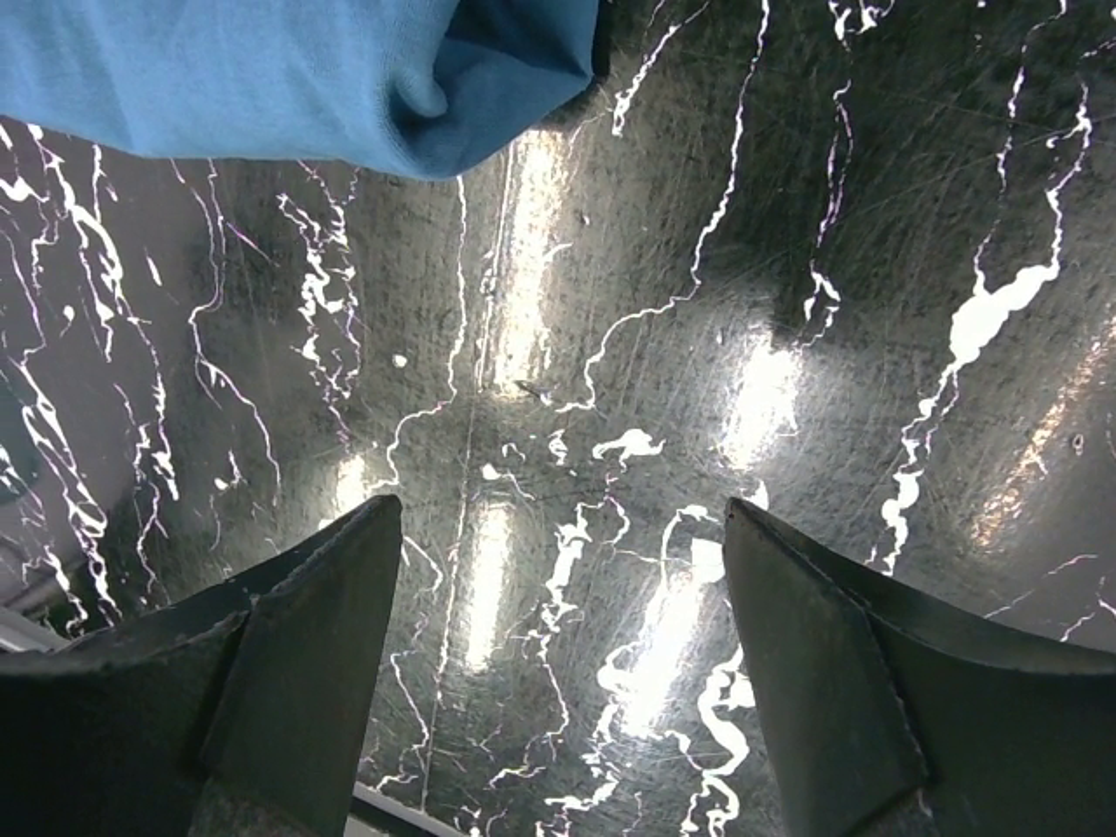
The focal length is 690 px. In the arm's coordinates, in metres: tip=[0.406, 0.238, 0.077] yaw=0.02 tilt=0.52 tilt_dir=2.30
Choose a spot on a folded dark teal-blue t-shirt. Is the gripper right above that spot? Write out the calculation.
Folded dark teal-blue t-shirt: at (264, 79)
Spot straight below the gripper: (636, 392)
Error right in the picture ~ -0.071 m
Error up in the picture ~ 0.085 m
Picture right, in the arm's axes = (cos(yaw), sin(yaw)) = (cos(0.02), sin(0.02)) = (1.000, 0.020)
Picture up, in the arm's axes = (-sin(yaw), cos(yaw)) = (-0.020, 1.000)
Move = error right * picture right + error up * picture up = -0.071 * (1.000, 0.020) + 0.085 * (-0.020, 1.000) = (-0.073, 0.084) m
Goal = tip + move = (0.406, 0.238) + (-0.073, 0.084) = (0.333, 0.322) m
Length of the move = sqrt((-0.073)**2 + 0.084**2) = 0.111 m
Lined up (within 0.02 m)? 0.111 >= 0.02, so no
